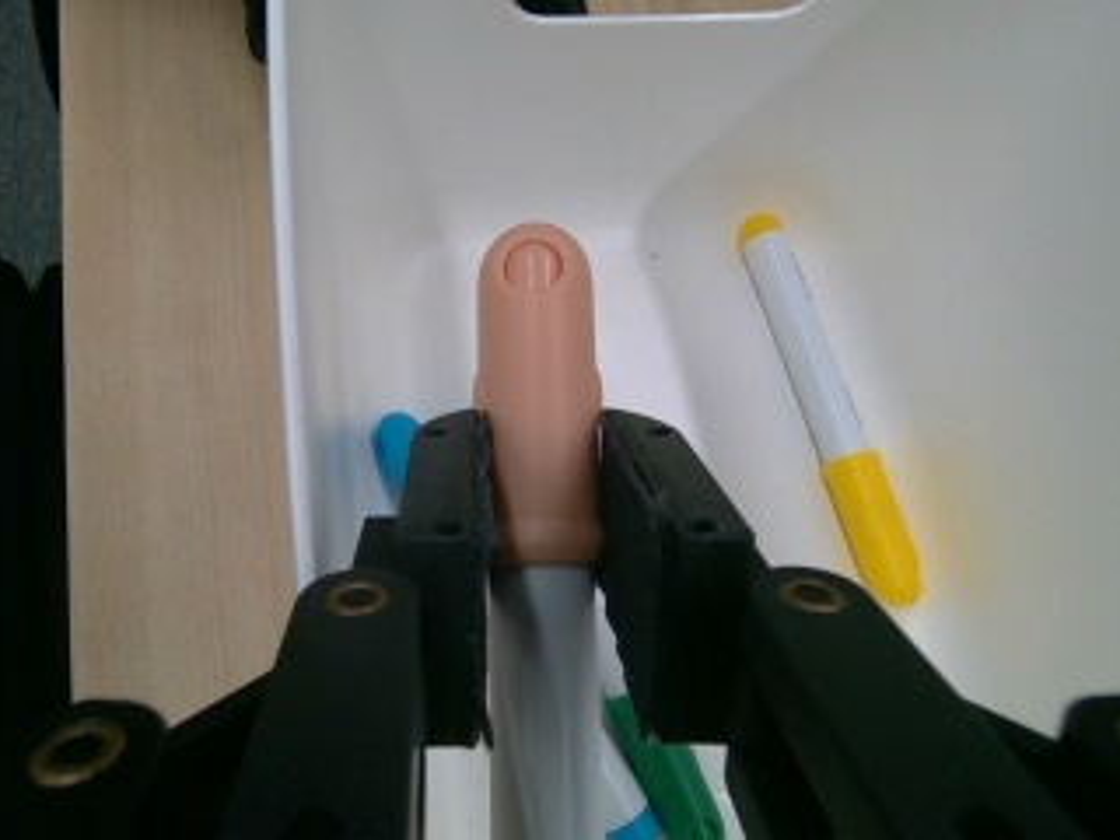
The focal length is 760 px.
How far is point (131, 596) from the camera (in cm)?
21.7
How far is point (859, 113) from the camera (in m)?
0.218
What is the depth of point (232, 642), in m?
0.215
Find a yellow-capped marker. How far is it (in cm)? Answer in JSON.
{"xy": [852, 470], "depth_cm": 23.0}
